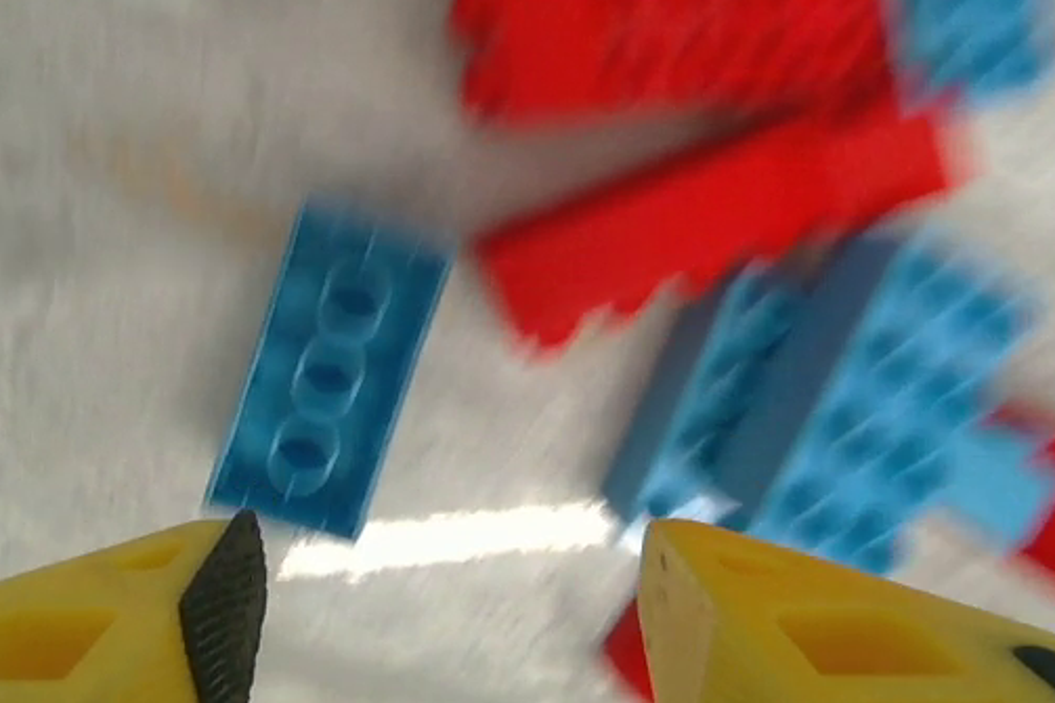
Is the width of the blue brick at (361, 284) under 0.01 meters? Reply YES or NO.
NO.
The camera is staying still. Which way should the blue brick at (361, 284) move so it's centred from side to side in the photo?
Right.
